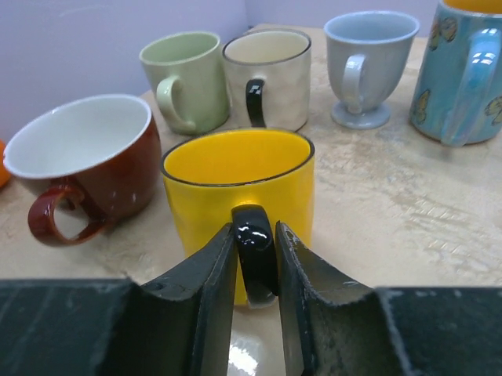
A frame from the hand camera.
Input: In a coordinate system for this image where y increases upward, would the yellow mug located at (239, 175) get a lower y value than the black handle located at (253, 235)?
(A) no
(B) yes
Output: A
Input: Would moving the gripper rightward in the image take it from the butterfly mug located at (456, 110) toward the red mug located at (89, 154)?
(A) yes
(B) no
Output: B
Input: Which way does the yellow mug located at (239, 175) slide in the picture if it's pulled away from the butterfly mug located at (456, 110), right or left?
(A) right
(B) left
Output: B
Input: A pointer held at the red mug located at (89, 154) should indicate the black handle. Which way in the image does it aim horizontally, right or left?
(A) right
(B) left
Output: A
